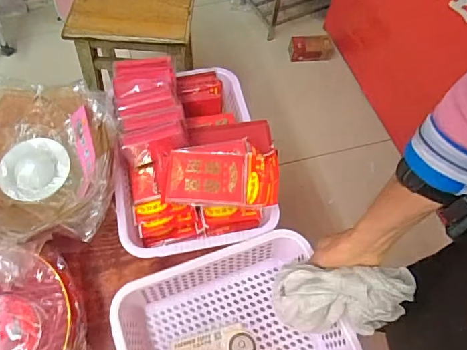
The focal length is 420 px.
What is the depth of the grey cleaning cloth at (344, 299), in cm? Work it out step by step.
Opposite edges: (271, 294), (413, 301)
Real size ≈ 18.7 cm
Size in pixels = √((413 - 271)² + (301 - 294)²) = 142 px
Distance = focal length × real size / size in pixels = 420 × 18.7 / 142 = 55.3 cm
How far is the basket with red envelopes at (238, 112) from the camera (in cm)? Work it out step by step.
Opposite edges: (199, 68), (199, 252)
Real size ≈ 31.1 cm
Size in pixels = 252 - 68 = 184 px
Distance = focal length × real size / size in pixels = 420 × 31.1 / 184 = 71.0 cm
